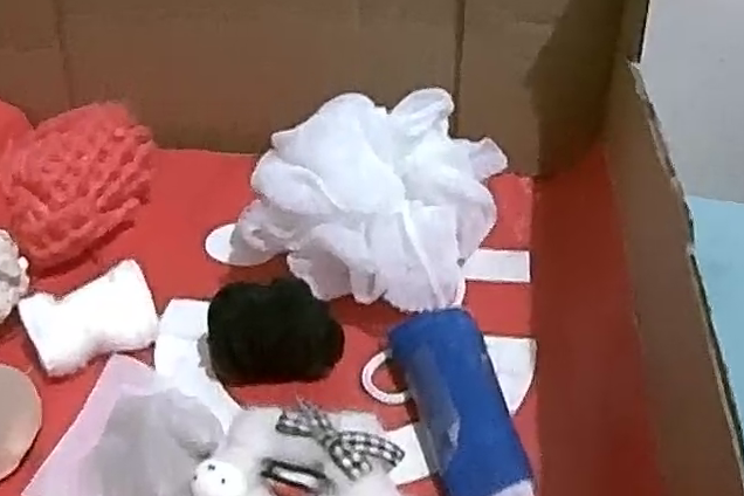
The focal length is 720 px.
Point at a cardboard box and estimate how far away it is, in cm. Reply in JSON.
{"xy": [220, 12], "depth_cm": 30.0}
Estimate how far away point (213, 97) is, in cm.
32.8
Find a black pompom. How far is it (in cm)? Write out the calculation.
Location: (266, 333)
Endpoints: (272, 281), (277, 382)
Size in pixels = sqrt((277 - 272)^2 + (382 - 281)^2) = 101 px
Real size: about 3.2 cm
Depth = focal length * real size / size in pixels = 720 * 3.2 / 101 = 22.8 cm
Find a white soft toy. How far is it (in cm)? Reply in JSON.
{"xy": [84, 323], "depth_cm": 21.5}
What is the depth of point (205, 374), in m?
0.23
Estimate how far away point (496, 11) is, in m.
0.29
